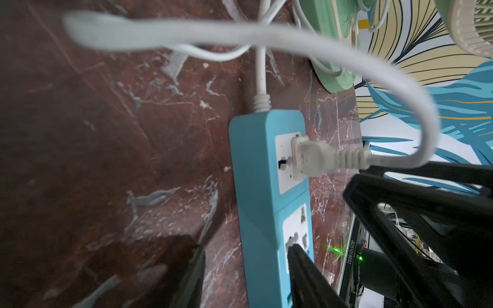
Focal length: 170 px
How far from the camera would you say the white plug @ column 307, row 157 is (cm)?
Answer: 11.1 cm from the camera.
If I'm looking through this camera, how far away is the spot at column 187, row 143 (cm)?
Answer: It's roughly 9.4 cm from the lens.
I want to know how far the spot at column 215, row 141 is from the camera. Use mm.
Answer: The depth is 107 mm.
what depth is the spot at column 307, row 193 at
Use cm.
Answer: Maybe 13.1 cm.
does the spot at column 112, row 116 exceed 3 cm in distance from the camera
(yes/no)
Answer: Yes
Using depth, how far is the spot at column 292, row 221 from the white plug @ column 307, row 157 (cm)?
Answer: 4.1 cm
